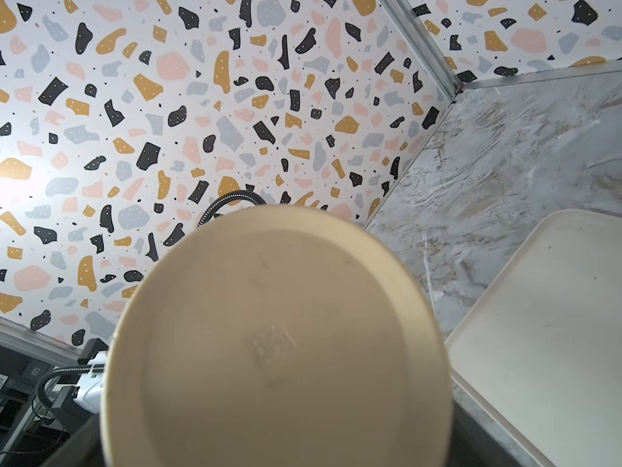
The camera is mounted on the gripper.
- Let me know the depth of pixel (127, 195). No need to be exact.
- Depth: 60 centimeters.
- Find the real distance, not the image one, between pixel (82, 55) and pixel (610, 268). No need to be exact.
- About 85 centimeters apart.
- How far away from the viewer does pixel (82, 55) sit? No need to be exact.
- 51 centimeters or so.
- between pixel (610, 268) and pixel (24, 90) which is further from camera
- The more distant is pixel (24, 90).
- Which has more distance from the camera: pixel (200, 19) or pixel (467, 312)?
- I'd go with pixel (200, 19).
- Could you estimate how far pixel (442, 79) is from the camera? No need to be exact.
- Approximately 78 centimeters.
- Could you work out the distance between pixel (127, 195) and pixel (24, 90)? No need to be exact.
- Approximately 24 centimeters.
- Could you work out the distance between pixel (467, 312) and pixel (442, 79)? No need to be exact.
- It's about 57 centimeters.
